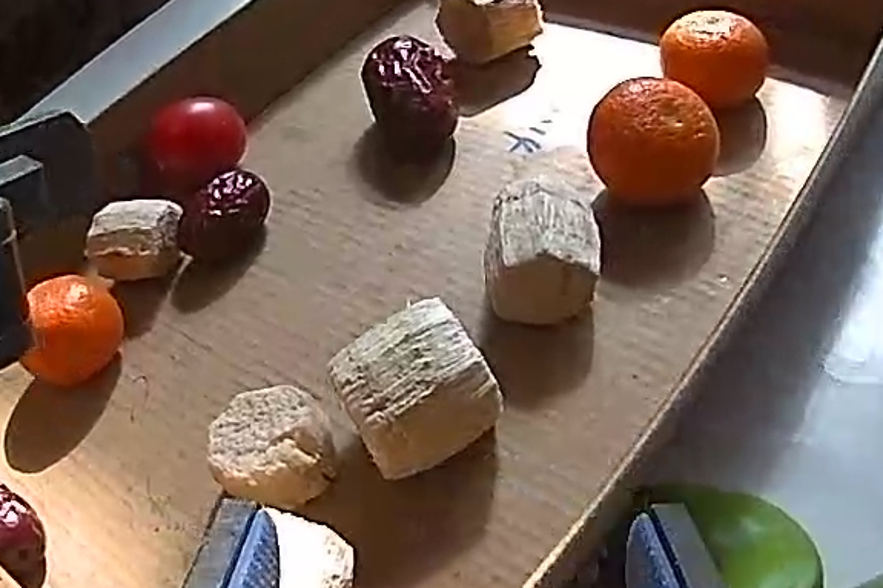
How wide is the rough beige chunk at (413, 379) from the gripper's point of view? The estimated width of the rough beige chunk at (413, 379) is 3.0 centimetres.
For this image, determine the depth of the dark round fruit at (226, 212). The distance between the lens and the dark round fruit at (226, 212) is 27.0 centimetres.
